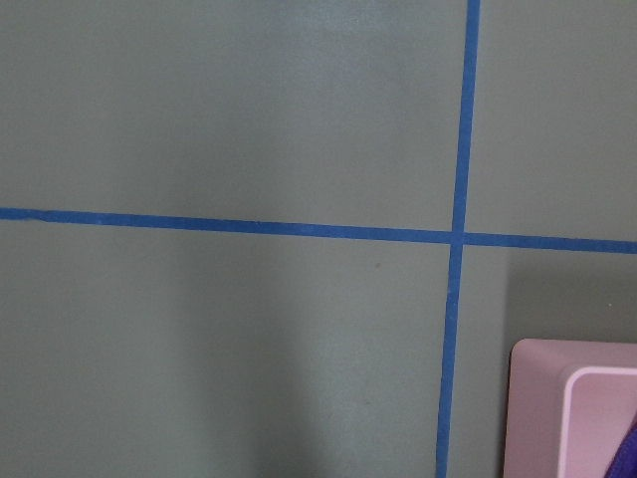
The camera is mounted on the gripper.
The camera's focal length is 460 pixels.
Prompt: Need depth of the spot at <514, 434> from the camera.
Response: The spot at <514, 434> appears at a camera distance of 0.351 m.

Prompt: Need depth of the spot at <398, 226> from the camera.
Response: The spot at <398, 226> appears at a camera distance of 0.370 m.

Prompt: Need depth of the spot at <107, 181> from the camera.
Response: The spot at <107, 181> appears at a camera distance of 0.371 m.

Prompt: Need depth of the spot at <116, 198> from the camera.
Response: The spot at <116, 198> appears at a camera distance of 0.371 m.

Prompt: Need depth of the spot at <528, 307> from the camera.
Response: The spot at <528, 307> appears at a camera distance of 0.371 m.

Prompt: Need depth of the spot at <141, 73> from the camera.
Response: The spot at <141, 73> appears at a camera distance of 0.368 m.

